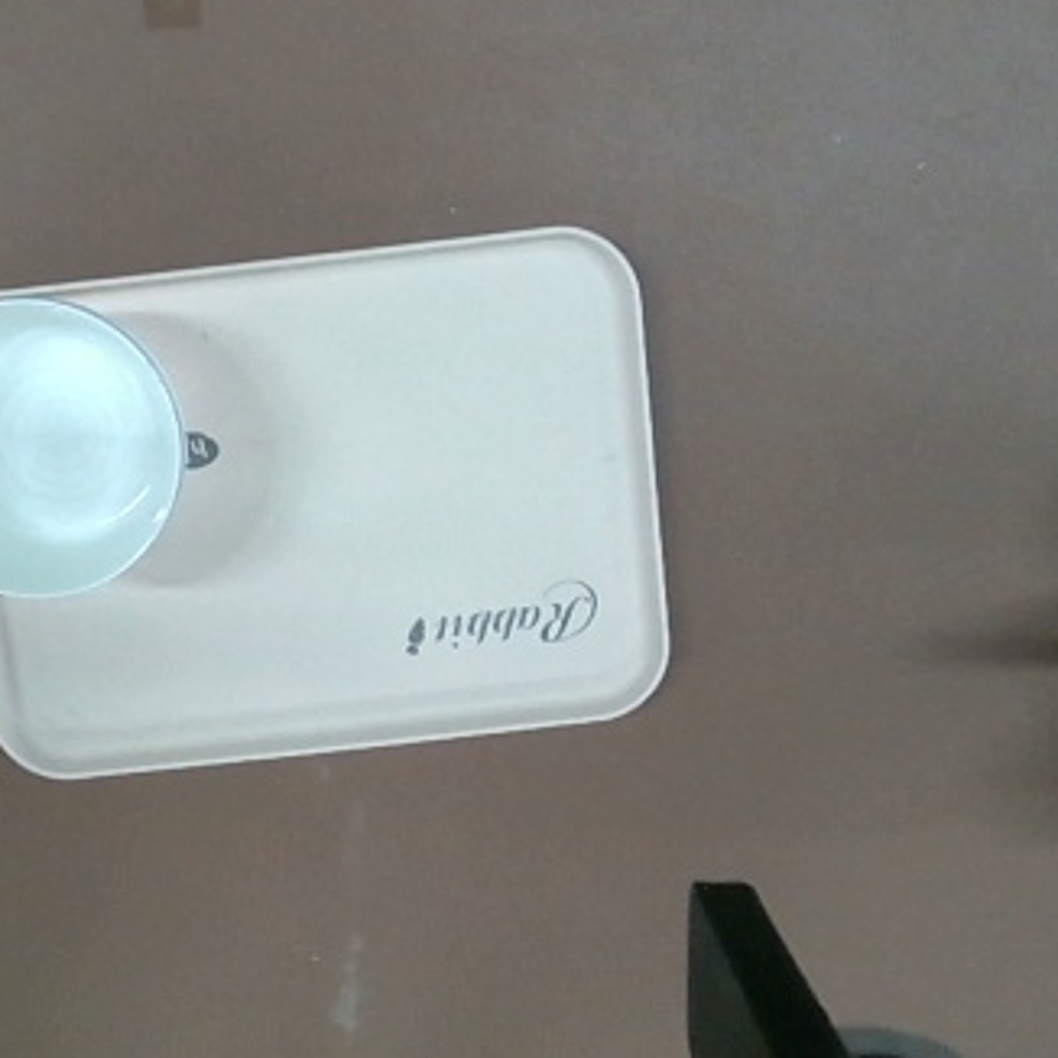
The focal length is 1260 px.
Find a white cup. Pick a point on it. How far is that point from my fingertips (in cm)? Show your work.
Where the fingertips would meet: pixel (323, 911), depth ≈ 16.4 cm
White cup: pixel (27, 413), depth ≈ 53.4 cm
Forward = object depth - fingertip depth = 53.4 - 16.4 = 37.0 cm
Right of the fingertips ≈ -14.9 cm
Down from the fingertips ≈ -7.2 cm
Straight-line distance = √(forward² + right² + down²) = √(37.0² + (-14.9)² + (-7.2)²) = 40.5 cm
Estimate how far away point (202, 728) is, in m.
0.572
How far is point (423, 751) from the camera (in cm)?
57.7
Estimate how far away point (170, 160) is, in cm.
53.7
